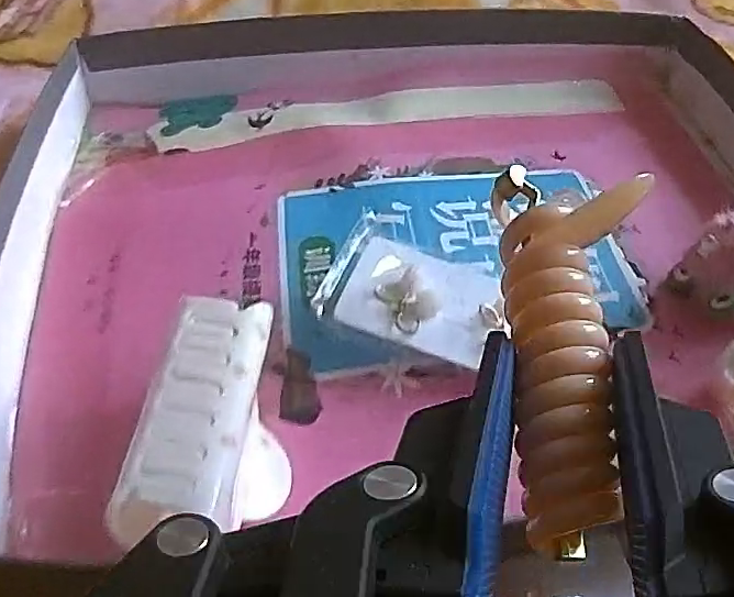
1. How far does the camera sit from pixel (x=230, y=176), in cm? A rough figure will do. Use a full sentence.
Pixel (x=230, y=176) lies at roughly 27 centimetres from the camera.
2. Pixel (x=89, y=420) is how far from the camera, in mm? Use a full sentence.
From the lens, pixel (x=89, y=420) is about 201 millimetres away.
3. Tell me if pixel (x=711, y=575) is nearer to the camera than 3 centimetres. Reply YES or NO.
NO
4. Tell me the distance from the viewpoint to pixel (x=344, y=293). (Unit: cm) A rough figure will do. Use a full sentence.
Looking through the camera, pixel (x=344, y=293) is about 21 centimetres away.
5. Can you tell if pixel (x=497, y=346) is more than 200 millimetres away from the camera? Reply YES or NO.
NO
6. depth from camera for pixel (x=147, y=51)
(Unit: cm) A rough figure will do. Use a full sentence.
Along the camera's viewing axis, pixel (x=147, y=51) is 28 centimetres out.
